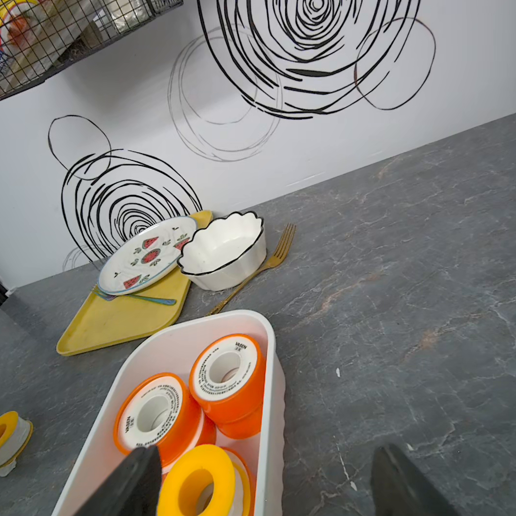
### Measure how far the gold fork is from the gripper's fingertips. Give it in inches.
14.9 inches

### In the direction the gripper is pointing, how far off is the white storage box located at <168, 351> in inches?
8.4 inches

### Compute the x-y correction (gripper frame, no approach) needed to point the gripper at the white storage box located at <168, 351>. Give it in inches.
4.1 inches to the left, 5.3 inches down

